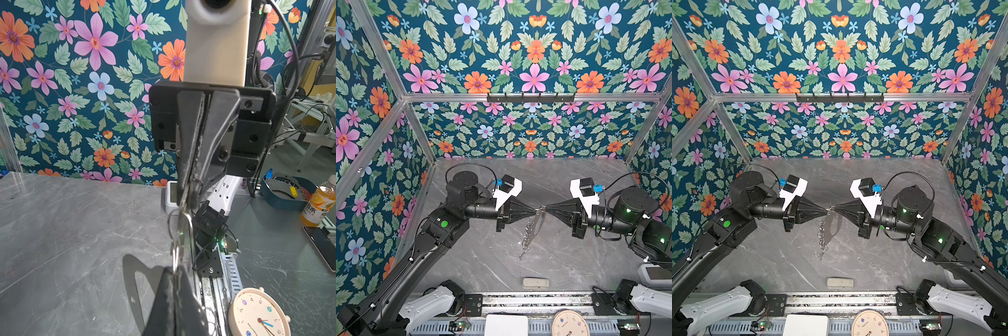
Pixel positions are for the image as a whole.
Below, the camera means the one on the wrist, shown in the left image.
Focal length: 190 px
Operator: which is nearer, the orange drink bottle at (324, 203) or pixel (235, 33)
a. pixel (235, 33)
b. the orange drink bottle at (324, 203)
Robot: a
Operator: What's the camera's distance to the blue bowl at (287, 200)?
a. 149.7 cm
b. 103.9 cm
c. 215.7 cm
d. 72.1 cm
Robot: d
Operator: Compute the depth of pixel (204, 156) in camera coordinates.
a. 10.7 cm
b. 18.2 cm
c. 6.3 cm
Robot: a
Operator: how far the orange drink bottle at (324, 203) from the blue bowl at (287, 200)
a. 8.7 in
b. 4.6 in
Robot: b
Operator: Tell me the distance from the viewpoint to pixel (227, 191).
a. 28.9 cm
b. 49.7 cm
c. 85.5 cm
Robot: b
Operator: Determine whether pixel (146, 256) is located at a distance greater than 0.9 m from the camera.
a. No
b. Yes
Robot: a
